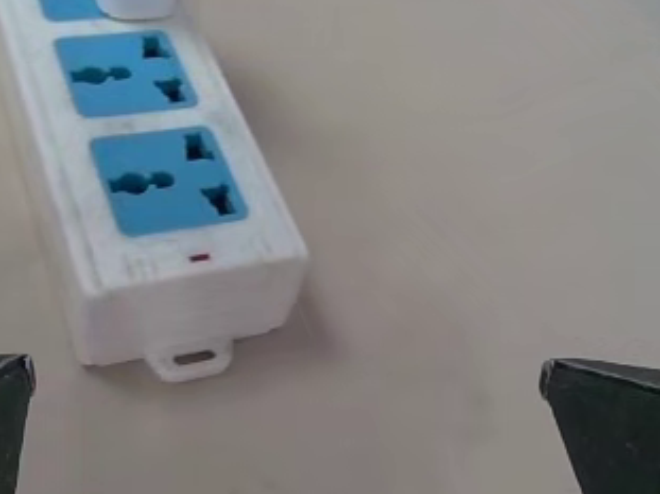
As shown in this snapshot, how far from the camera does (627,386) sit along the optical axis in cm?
8.8

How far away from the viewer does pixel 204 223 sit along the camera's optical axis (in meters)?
0.196

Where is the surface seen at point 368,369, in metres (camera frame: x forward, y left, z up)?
(0.228, -0.010, -0.033)

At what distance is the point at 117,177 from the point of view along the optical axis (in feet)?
0.649

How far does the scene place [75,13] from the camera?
0.231 m

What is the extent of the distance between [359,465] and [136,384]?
5.9cm

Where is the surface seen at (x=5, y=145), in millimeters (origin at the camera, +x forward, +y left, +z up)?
(248, 99, 31)

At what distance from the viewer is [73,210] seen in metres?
0.187

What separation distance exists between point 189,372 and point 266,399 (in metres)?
0.023

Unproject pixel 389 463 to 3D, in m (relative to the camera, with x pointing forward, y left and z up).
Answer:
(0.210, -0.015, -0.054)

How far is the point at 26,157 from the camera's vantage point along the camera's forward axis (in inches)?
8.71

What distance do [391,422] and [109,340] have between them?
0.077 metres

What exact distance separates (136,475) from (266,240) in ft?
0.208

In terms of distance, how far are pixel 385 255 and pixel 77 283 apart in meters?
0.102

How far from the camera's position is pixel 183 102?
221 millimetres

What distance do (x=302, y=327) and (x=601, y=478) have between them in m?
0.144

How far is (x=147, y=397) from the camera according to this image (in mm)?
205

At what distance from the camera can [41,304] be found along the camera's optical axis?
0.704 feet
